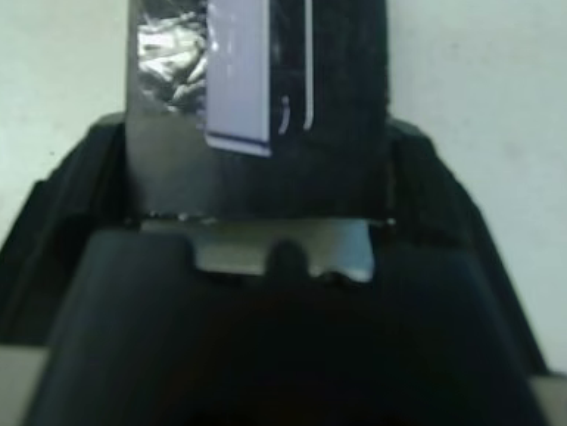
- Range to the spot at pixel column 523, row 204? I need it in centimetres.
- It's about 13.3 centimetres away.
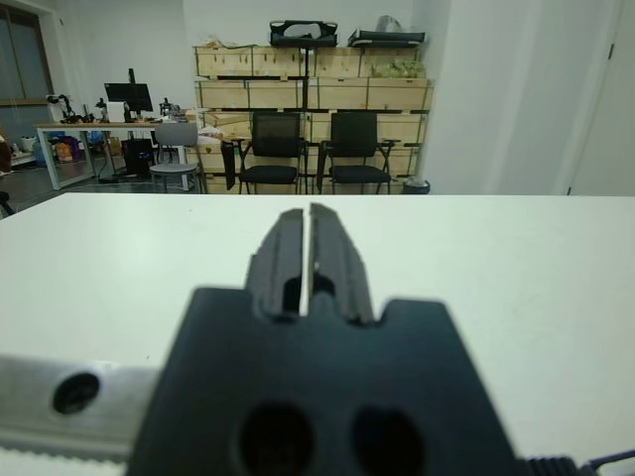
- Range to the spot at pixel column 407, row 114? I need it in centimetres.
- It's about 201.3 centimetres away.
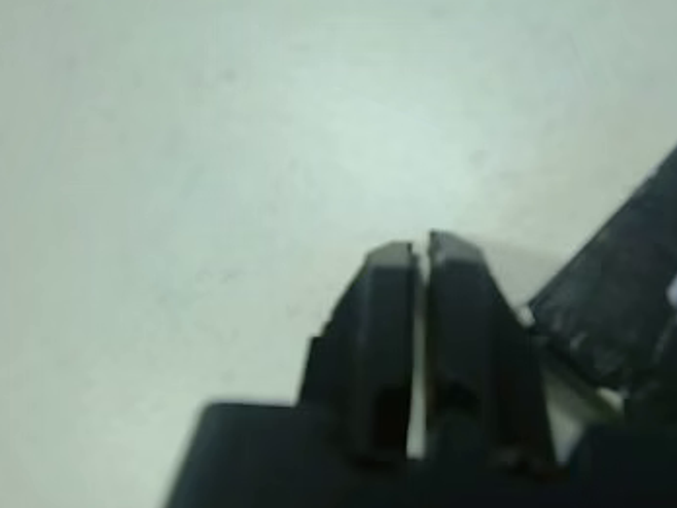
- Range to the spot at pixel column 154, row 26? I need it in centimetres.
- It's about 15.2 centimetres away.
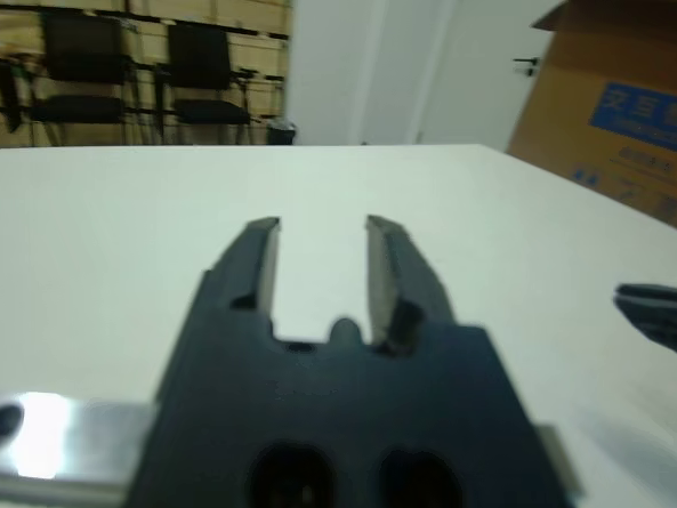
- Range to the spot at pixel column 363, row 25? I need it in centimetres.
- It's about 187.4 centimetres away.
